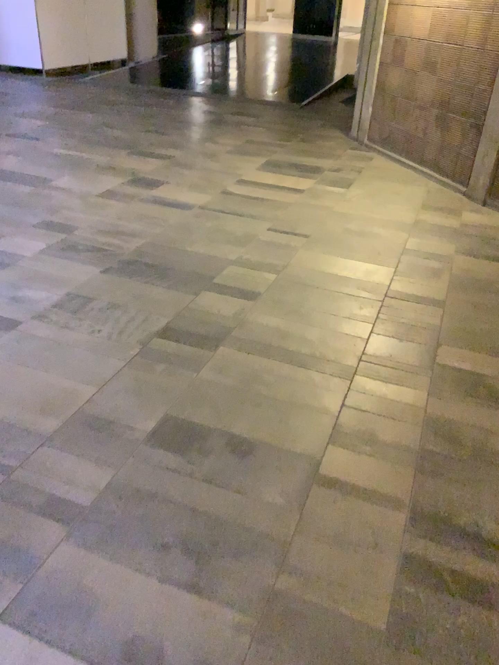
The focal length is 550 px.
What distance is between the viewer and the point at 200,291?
2.92 metres

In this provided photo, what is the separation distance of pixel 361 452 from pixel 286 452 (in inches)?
10.6

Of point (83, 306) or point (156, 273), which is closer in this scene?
point (83, 306)

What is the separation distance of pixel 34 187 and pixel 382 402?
3266mm

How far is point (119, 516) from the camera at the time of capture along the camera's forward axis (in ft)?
5.41

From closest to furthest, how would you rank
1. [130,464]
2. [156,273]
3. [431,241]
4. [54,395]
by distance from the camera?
[130,464] < [54,395] < [156,273] < [431,241]

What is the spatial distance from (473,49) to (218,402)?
12.2 ft

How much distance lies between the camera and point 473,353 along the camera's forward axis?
251 cm

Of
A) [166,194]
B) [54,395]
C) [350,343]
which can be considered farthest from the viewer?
[166,194]

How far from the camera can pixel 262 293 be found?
293 cm

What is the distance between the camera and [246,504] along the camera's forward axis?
5.64 feet

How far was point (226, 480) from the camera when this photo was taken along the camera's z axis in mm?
1801

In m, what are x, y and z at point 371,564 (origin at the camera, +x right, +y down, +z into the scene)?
(0.35, 0.67, 1.56)

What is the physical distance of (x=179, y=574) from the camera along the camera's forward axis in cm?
150

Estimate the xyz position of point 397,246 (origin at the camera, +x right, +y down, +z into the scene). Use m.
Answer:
(0.97, -0.51, 3.60)

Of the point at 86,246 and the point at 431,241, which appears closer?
the point at 86,246

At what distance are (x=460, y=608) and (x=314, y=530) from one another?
43cm

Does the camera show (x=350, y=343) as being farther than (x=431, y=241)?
No

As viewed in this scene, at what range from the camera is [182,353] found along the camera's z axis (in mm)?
2412

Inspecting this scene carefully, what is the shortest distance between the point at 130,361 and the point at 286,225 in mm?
1838

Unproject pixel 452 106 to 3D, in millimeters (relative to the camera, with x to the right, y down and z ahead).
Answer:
(1696, -1822, 4598)

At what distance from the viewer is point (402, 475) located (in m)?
1.86

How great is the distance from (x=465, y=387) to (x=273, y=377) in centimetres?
80
